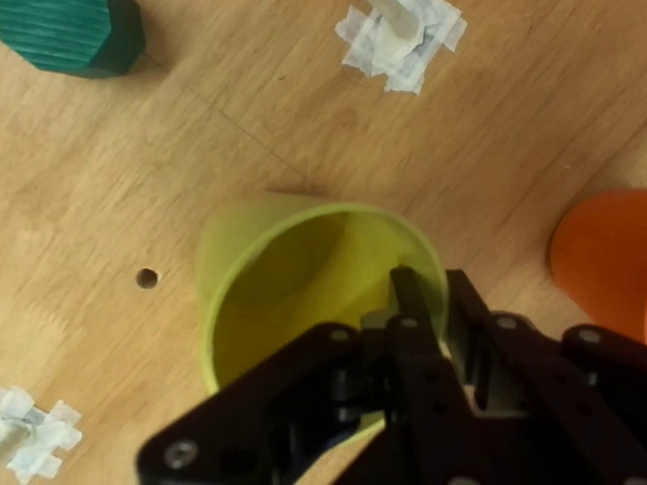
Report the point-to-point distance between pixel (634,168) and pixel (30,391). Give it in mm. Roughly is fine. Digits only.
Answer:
300
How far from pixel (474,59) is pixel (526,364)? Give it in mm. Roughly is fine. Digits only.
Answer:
151
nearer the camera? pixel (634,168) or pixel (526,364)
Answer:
pixel (526,364)
